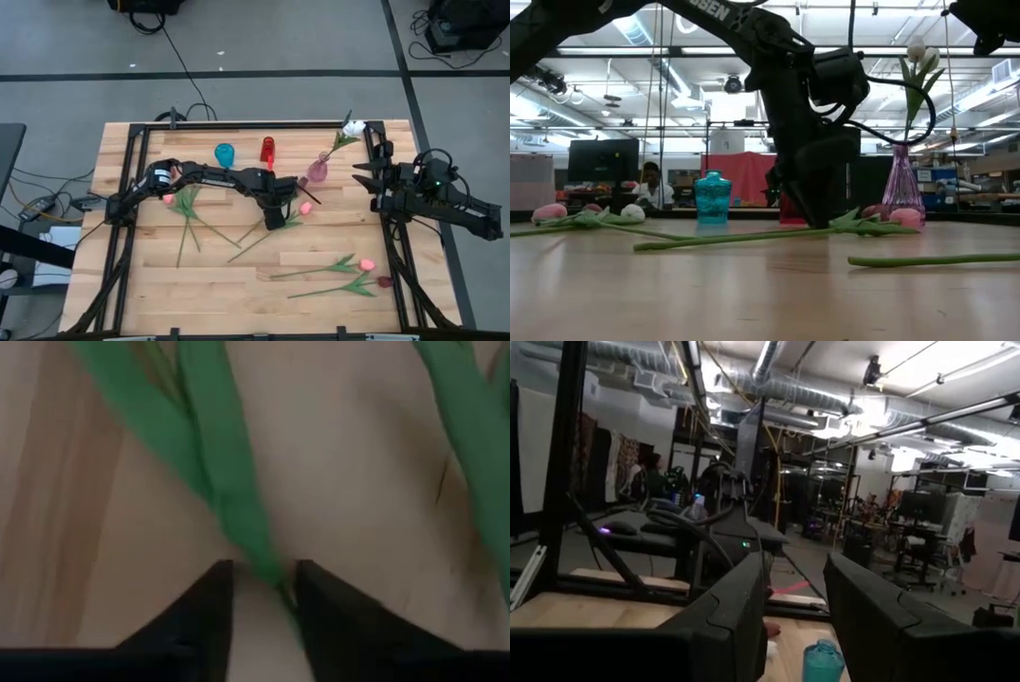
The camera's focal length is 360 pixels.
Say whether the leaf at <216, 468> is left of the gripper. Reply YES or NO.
YES

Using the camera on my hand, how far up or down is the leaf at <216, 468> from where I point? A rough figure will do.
3 cm up

